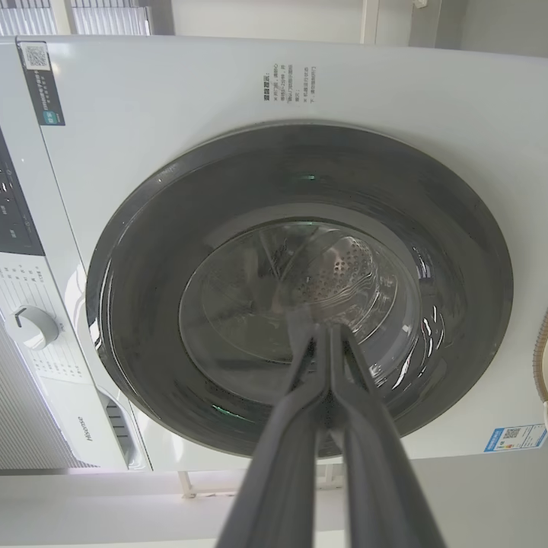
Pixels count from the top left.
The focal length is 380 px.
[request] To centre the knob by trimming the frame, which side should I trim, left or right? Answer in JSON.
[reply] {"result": "right"}
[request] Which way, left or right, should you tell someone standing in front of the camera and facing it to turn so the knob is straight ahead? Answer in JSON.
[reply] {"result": "right"}
